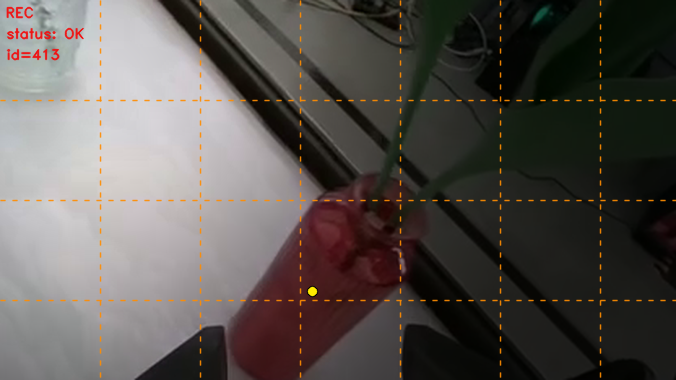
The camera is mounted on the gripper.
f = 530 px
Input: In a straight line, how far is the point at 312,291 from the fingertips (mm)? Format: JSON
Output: {"value_mm": 113}
